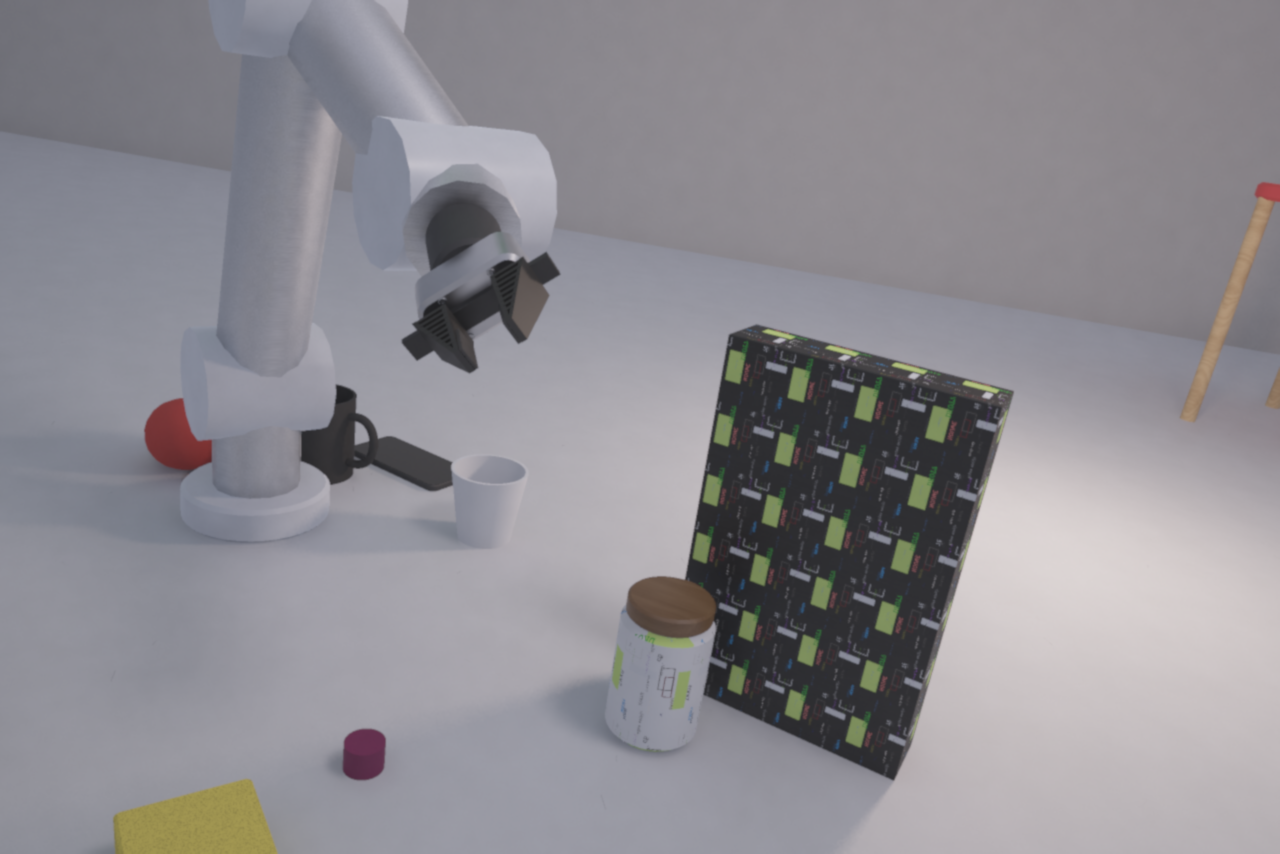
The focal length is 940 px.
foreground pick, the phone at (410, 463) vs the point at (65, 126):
the phone at (410, 463)
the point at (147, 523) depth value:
908 mm
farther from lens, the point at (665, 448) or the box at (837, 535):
the point at (665, 448)
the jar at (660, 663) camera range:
667 mm
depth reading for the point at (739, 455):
707 mm
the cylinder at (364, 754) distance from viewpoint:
625 mm
